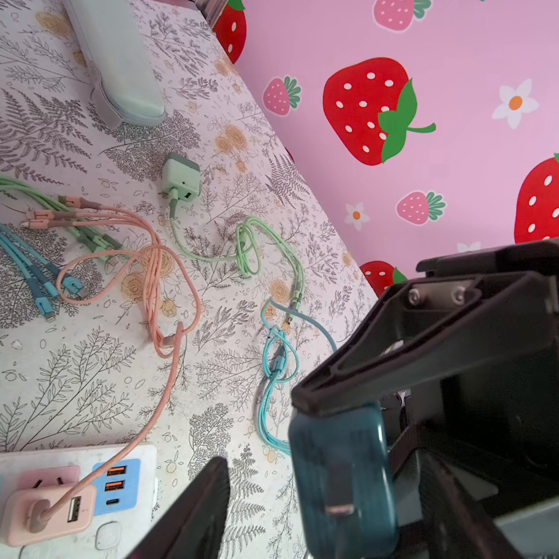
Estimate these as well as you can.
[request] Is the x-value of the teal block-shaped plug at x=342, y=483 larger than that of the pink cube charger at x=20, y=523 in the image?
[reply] yes
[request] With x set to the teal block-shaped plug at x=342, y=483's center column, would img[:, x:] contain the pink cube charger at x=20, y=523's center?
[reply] no
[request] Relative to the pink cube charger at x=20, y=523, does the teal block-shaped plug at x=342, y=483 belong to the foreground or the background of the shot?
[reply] the foreground
